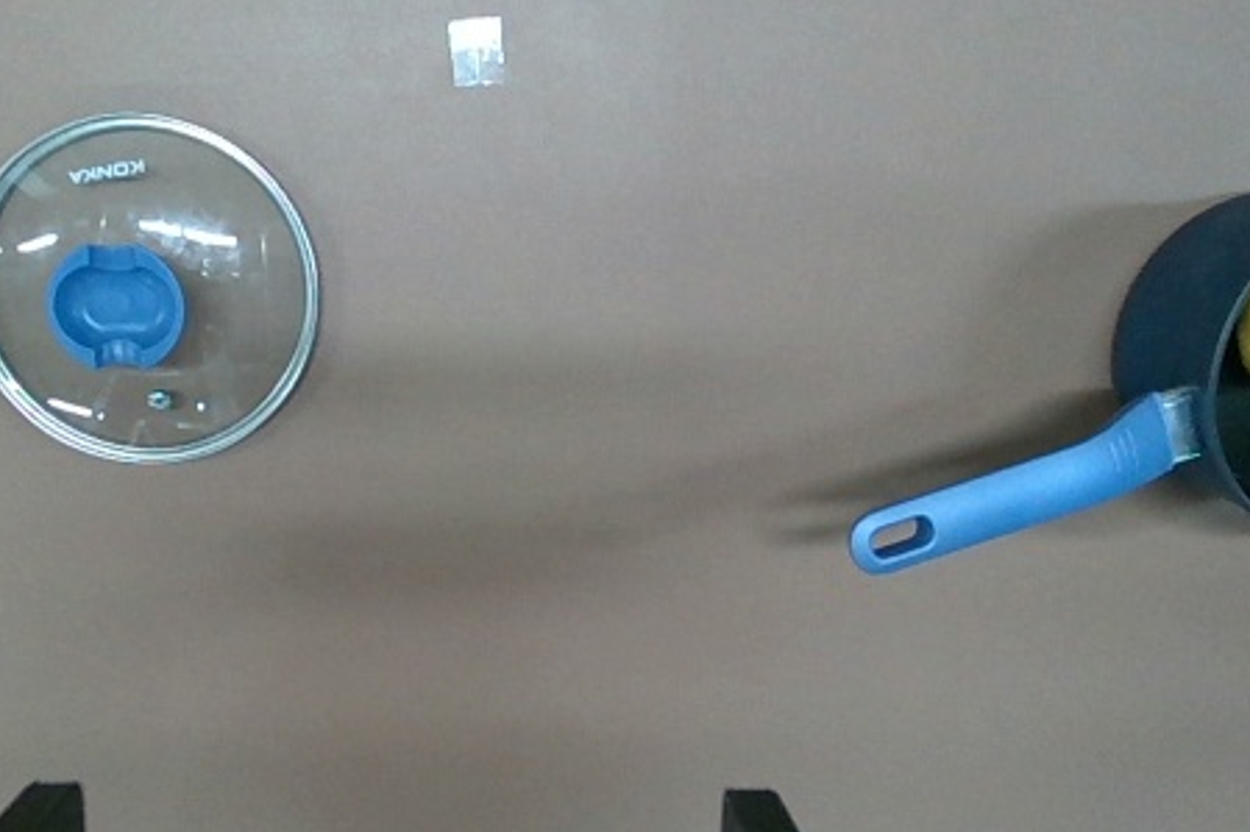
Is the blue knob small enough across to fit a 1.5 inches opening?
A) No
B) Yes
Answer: A) No
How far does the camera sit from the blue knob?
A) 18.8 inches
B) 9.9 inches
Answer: A) 18.8 inches
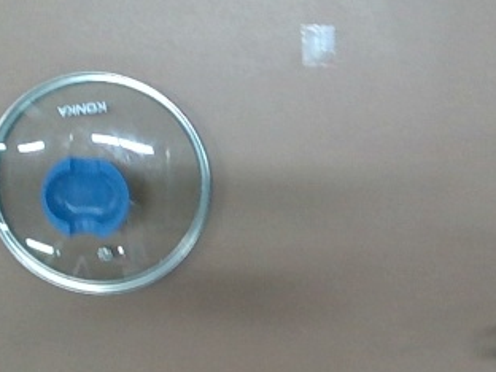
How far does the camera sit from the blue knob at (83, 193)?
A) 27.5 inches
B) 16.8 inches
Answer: B) 16.8 inches
